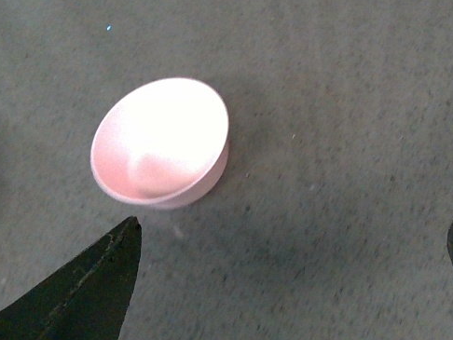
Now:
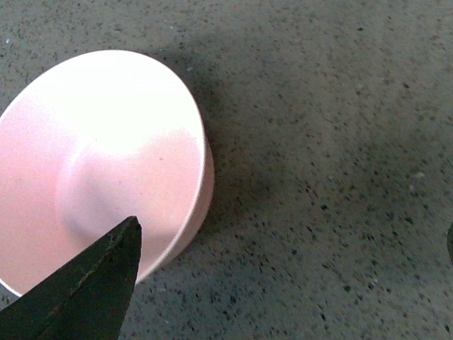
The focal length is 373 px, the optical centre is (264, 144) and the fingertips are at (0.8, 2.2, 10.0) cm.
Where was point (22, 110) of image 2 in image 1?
[117, 115]
